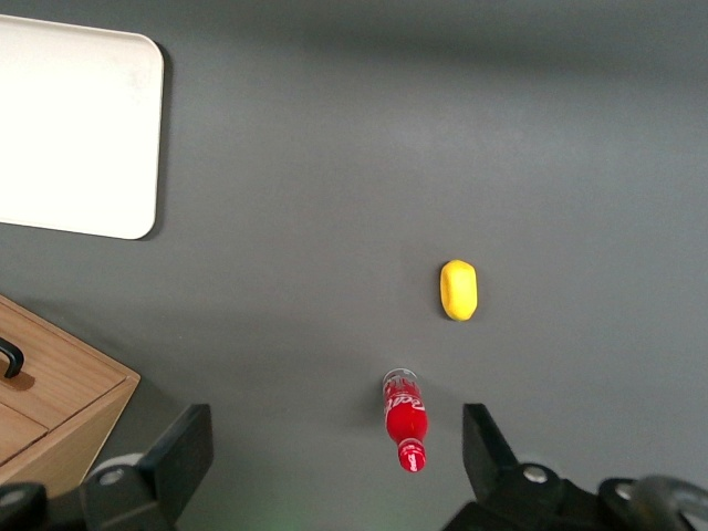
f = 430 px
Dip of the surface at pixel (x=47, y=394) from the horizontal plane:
88 degrees
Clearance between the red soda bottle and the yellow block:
3.8 in
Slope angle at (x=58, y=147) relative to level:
0 degrees
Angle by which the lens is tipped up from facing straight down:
9 degrees
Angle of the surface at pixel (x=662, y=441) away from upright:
90 degrees
